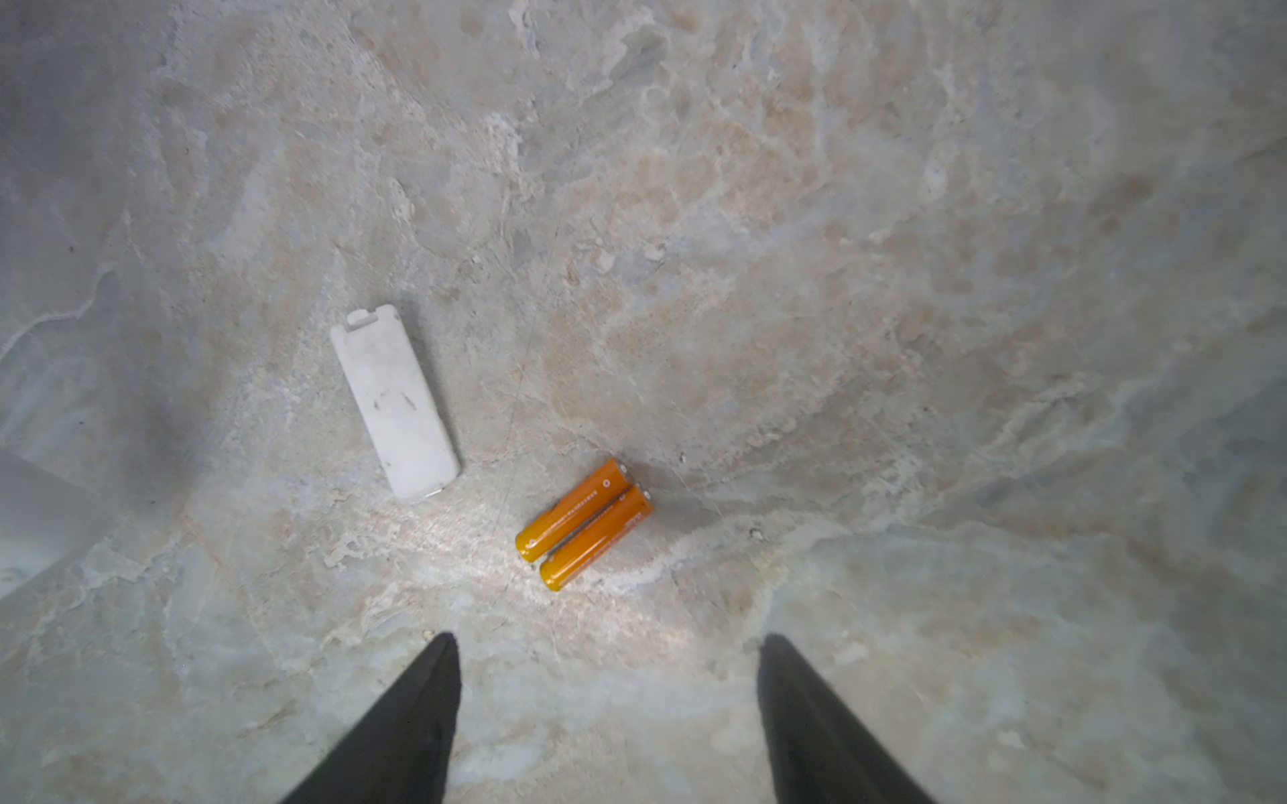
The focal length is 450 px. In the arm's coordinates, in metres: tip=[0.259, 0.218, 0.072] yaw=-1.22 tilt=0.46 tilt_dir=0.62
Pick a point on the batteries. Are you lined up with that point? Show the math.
Batteries: pixel (585, 521)
Going straight down, the gripper lands at: (626, 555)
Offset right in the image: about -0.012 m
Offset up in the image: about 0.013 m
Image right, in the arm's axes = (cos(yaw), sin(yaw)) = (cos(-1.22), sin(-1.22)) = (0.344, -0.939)
Image up, in the arm's axes = (-sin(yaw), cos(yaw)) = (0.939, 0.344)
Move = offset right * image right + offset up * image up = -0.012 * (0.344, -0.939) + 0.013 * (0.939, 0.344) = (0.008, 0.016) m
New position = tip + move = (0.259, 0.218) + (0.008, 0.016) = (0.267, 0.234) m
Distance to move = sqrt(0.008^2 + 0.016^2) = 0.018 m
Lined up (within 0.02 m)? 0.018 < 0.02, so yes
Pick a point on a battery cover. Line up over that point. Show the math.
Battery cover: pixel (394, 404)
Going straight down, the gripper lands at: (626, 555)
Offset right in the image: about -0.077 m
Offset up in the image: about 0.048 m
Image right, in the arm's axes = (cos(yaw), sin(yaw)) = (cos(-1.22), sin(-1.22)) = (0.344, -0.939)
Image up, in the arm's axes = (-sin(yaw), cos(yaw)) = (0.939, 0.344)
Move = offset right * image right + offset up * image up = -0.077 * (0.344, -0.939) + 0.048 * (0.939, 0.344) = (0.019, 0.089) m
New position = tip + move = (0.259, 0.218) + (0.019, 0.089) = (0.278, 0.307) m
Distance to move = sqrt(0.019^2 + 0.089^2) = 0.091 m
Lined up before moving (within 0.02 m)? 0.091 >= 0.02, so no
